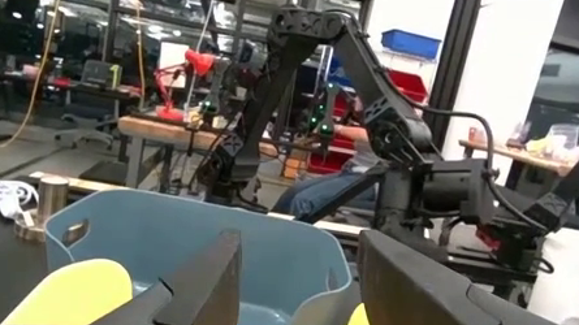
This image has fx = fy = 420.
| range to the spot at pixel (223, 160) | 29.8 in |
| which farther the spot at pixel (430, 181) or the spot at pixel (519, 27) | the spot at pixel (519, 27) |
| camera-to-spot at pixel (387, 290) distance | 3.4 in |
